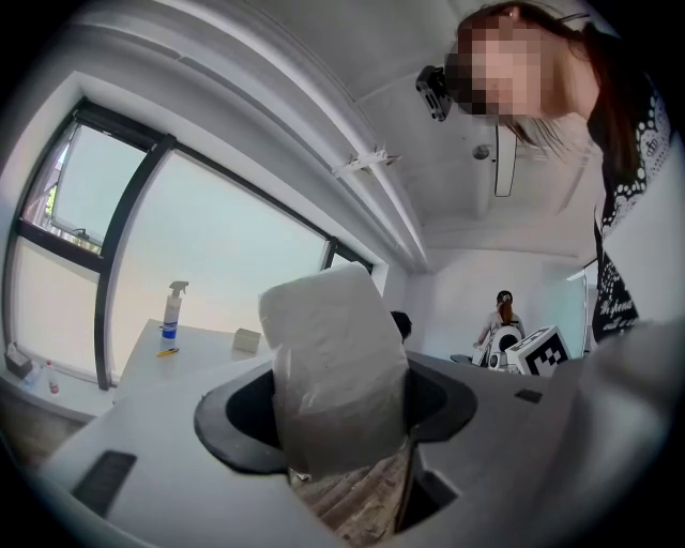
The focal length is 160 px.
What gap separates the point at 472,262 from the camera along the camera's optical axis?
2.251 meters

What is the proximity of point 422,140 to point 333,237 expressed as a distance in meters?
1.751

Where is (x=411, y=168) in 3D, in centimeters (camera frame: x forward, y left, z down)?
(209.7, -111.3, -162.4)

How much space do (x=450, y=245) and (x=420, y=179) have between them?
50.52 inches

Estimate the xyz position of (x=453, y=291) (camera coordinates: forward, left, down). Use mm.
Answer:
(2330, -1882, 287)

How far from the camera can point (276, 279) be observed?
1.357m

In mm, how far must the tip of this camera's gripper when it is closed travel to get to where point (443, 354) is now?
2838

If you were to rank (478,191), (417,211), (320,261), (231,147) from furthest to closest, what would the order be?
(417,211) > (478,191) > (320,261) > (231,147)

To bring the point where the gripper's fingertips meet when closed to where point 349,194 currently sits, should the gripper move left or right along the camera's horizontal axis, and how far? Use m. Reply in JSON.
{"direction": "right", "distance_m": 0.083}

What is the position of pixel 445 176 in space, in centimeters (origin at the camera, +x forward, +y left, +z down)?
(198.2, -163.4, -150.5)

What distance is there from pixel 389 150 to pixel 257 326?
8.840ft

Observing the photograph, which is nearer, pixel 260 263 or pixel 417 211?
pixel 260 263

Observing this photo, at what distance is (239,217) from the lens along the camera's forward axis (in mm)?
1069

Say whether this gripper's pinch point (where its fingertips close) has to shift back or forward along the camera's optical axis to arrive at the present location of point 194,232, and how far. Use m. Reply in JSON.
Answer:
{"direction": "forward", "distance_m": 0.731}

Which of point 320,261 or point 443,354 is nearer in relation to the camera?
point 320,261

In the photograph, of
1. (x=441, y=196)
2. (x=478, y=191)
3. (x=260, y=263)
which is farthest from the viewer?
(x=441, y=196)

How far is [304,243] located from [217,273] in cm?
82.4

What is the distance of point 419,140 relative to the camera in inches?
63.64

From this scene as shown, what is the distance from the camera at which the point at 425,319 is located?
2460 mm

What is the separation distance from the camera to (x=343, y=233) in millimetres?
1577

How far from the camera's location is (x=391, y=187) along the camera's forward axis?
1.057 meters

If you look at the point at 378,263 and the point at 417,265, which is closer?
the point at 378,263

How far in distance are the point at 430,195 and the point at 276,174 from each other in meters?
2.671

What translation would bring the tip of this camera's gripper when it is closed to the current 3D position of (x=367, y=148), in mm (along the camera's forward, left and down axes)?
(670, -157, -776)

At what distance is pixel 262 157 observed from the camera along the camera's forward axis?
0.824 m

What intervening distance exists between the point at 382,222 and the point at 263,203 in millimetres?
1120

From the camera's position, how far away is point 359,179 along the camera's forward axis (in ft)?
3.523
